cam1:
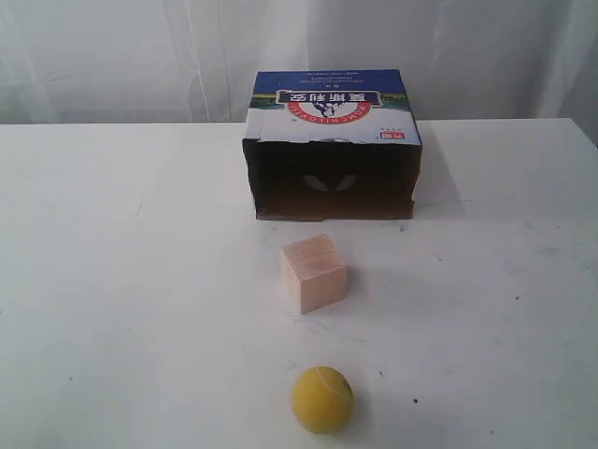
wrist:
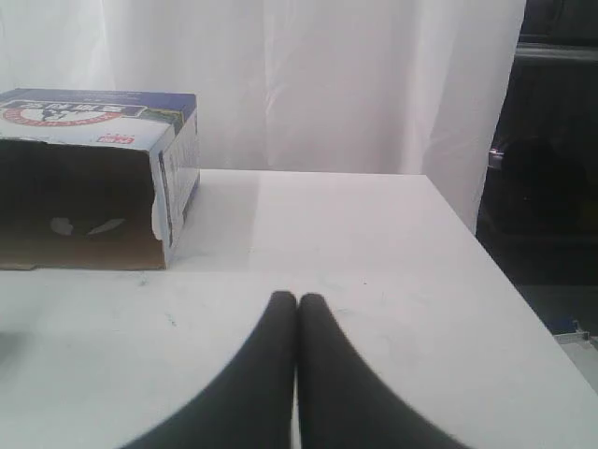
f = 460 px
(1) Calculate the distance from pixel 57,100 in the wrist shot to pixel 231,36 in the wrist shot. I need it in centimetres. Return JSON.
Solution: {"answer_cm": 24}
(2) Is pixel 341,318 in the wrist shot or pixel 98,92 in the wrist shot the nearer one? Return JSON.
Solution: {"answer": "pixel 341,318 in the wrist shot"}
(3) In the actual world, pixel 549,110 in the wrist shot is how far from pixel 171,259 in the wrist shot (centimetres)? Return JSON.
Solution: {"answer_cm": 98}
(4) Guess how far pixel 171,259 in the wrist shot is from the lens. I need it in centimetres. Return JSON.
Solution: {"answer_cm": 49}
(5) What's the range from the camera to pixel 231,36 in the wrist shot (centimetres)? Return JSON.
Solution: {"answer_cm": 64}
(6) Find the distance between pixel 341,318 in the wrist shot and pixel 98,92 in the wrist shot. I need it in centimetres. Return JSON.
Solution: {"answer_cm": 42}
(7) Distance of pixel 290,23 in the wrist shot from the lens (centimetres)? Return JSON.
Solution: {"answer_cm": 64}
